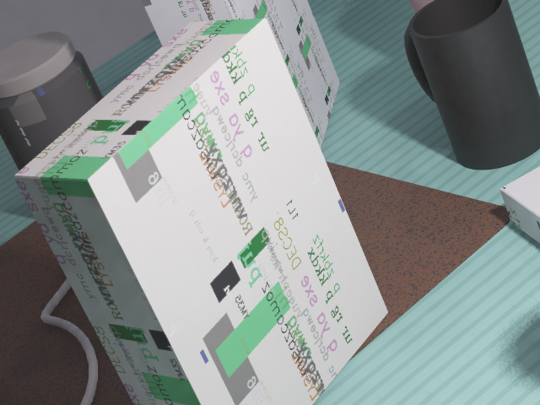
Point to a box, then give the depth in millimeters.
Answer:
(207, 228), 821 millimeters

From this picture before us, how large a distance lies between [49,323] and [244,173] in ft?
0.985

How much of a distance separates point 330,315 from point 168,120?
0.176 metres

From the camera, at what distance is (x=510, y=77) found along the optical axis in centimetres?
101.6

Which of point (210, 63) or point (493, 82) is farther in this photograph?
point (493, 82)

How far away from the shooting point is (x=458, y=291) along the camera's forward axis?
3.081 ft

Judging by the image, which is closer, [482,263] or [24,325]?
[482,263]

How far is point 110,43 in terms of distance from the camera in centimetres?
387.5

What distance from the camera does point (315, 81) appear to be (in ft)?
3.884

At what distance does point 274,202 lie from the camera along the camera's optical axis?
0.860 m

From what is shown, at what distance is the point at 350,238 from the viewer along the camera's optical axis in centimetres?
91.3

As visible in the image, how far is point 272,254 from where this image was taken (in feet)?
2.824

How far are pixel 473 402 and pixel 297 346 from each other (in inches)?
4.19

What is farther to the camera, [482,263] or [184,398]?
[482,263]

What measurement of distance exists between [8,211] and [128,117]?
0.502 metres

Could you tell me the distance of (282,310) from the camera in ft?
2.853

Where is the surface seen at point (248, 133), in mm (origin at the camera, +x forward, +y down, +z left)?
(842, -38, 12)

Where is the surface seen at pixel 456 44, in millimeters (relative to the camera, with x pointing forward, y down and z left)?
(999, -103, -121)
